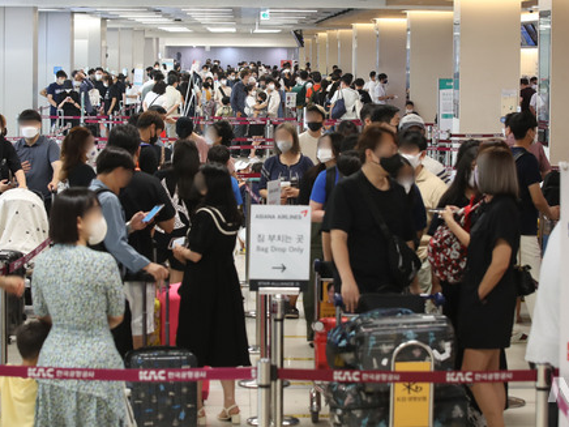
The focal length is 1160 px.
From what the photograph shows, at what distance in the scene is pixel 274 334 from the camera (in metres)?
6.39

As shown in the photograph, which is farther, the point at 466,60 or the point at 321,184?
the point at 466,60

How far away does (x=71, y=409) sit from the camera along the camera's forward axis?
5.28m

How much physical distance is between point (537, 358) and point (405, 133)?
13.3 feet

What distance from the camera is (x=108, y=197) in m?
6.72

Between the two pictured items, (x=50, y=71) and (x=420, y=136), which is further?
(x=50, y=71)

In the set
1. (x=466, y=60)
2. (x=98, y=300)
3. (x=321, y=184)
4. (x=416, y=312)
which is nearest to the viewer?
(x=98, y=300)

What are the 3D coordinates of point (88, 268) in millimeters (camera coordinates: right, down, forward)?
(-887, 248, 5242)

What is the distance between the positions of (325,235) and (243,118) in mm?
21052

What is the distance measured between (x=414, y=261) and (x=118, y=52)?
153ft

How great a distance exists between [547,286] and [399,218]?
158 cm

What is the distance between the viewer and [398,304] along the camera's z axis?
251 inches

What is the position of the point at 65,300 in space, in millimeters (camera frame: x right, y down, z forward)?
(-987, 395, 5237)

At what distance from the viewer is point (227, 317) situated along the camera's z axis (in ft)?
23.6

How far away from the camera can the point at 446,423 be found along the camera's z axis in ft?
19.8

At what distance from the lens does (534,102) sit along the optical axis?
24298 mm

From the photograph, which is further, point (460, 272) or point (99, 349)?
point (460, 272)

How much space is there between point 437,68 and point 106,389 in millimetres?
23932

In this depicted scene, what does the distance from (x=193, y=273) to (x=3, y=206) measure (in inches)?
114

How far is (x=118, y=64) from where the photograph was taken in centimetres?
5225

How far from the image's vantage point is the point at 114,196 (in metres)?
6.74

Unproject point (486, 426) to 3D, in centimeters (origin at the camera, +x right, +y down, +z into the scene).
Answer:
(118, 125, 684)

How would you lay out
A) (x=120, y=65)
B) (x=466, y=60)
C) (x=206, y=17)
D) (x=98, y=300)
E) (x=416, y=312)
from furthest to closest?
(x=120, y=65), (x=206, y=17), (x=466, y=60), (x=416, y=312), (x=98, y=300)
